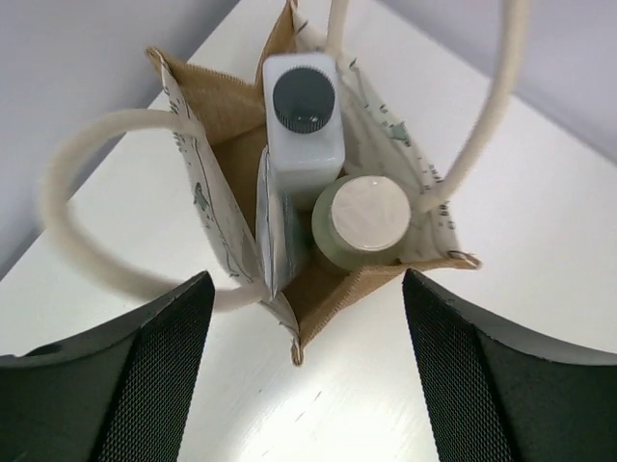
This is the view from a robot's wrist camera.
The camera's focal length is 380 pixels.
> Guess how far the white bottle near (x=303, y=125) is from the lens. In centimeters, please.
22.3 cm
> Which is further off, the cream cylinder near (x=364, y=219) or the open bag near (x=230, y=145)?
the open bag
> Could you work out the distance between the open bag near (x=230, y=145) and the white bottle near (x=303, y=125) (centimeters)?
17.4 cm
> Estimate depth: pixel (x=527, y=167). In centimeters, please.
40.3 cm
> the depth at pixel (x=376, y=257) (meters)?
0.238 m
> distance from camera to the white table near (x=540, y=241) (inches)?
15.5 in
